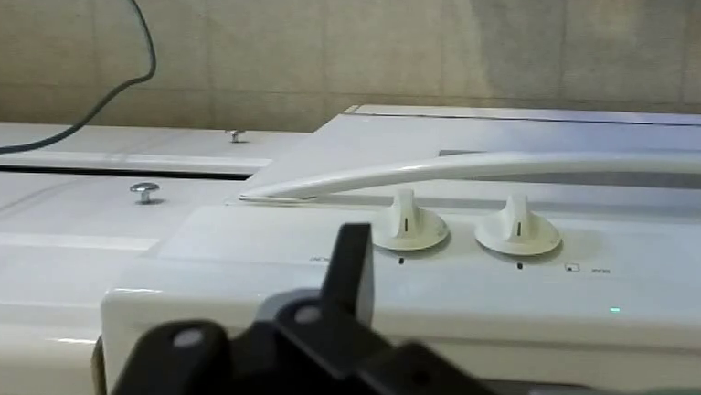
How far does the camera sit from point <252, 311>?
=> About 15.8 inches.
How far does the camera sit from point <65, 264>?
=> About 21.8 inches.
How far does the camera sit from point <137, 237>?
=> About 24.1 inches.
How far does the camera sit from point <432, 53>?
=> About 49.2 inches.
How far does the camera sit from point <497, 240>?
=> About 16.8 inches.
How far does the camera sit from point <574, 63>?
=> About 47.7 inches.
